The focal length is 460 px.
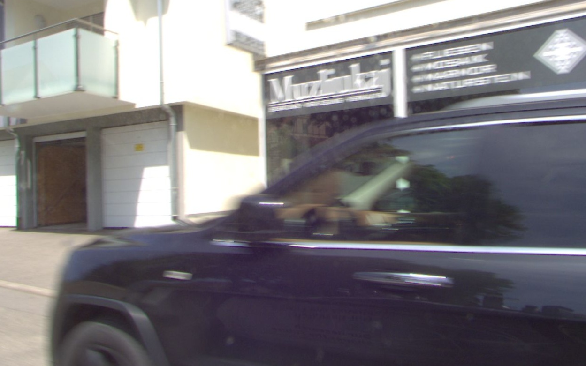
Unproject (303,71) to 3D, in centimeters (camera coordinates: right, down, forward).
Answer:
(16, -159, 680)

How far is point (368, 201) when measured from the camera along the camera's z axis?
3249 mm

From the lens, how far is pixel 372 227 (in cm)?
310

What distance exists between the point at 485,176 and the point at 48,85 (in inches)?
360

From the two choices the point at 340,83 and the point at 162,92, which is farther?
the point at 162,92

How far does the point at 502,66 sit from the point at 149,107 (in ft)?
22.3

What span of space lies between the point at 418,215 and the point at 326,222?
1.06 metres

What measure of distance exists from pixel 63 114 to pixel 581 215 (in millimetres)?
10773

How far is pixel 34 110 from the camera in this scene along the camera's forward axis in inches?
400

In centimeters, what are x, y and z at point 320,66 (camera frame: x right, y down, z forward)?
(41, -163, 666)

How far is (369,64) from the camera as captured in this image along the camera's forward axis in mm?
6253

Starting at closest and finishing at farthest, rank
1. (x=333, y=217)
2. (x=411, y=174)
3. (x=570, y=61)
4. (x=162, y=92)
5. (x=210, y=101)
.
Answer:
(x=333, y=217) → (x=411, y=174) → (x=570, y=61) → (x=162, y=92) → (x=210, y=101)

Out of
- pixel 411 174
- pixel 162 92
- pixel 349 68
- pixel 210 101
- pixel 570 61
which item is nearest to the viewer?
pixel 411 174

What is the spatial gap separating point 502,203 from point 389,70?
4.88 meters

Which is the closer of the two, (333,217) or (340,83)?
(333,217)

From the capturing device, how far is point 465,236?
124 inches

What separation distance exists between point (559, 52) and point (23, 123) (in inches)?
450

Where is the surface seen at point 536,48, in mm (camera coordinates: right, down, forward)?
(2796, -1480, 5211)

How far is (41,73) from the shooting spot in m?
8.90

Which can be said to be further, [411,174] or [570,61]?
[570,61]

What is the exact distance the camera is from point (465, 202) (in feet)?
5.16

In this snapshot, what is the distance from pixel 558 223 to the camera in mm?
2708

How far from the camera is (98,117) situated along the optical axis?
1052 centimetres
